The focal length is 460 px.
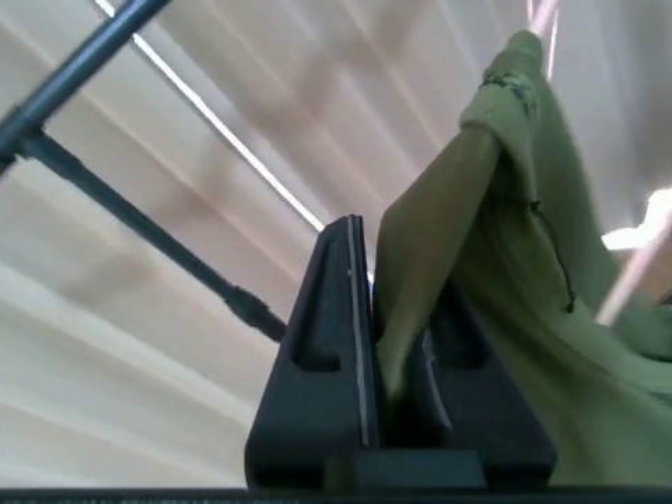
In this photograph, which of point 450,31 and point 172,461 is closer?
point 450,31

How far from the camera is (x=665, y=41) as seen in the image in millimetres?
861

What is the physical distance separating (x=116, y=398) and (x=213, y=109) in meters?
0.630

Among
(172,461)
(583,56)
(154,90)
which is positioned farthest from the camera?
(172,461)

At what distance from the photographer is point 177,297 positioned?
0.839 metres

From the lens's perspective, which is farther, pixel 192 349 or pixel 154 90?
pixel 192 349

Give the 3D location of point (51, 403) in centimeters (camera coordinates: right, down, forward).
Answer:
(-55.3, 29.5, 87.8)

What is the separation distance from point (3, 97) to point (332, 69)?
1.461 feet

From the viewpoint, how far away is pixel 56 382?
0.858 meters

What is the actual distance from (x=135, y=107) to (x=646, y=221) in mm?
1153

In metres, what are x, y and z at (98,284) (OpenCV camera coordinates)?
(-0.404, 0.056, 0.773)

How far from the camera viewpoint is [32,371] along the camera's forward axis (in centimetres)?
83.0

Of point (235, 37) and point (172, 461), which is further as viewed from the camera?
point (172, 461)

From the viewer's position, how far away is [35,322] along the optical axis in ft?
2.570

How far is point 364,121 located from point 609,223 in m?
0.709

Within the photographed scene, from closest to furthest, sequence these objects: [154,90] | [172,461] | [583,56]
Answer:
[154,90], [583,56], [172,461]

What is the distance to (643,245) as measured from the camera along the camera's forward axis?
1.114 m

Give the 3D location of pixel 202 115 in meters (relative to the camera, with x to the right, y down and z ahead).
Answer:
(-0.198, -0.202, 0.671)

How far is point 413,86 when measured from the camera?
763 mm

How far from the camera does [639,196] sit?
3.481 ft

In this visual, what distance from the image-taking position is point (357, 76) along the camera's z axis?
71.7 cm

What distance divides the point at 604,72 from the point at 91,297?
40.19 inches

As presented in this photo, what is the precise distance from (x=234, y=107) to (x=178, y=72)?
9.0cm
